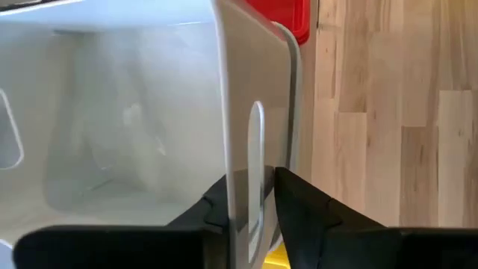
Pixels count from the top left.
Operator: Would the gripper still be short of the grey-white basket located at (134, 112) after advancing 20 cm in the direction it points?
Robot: No
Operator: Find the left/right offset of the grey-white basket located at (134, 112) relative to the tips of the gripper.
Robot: 10.0 cm left
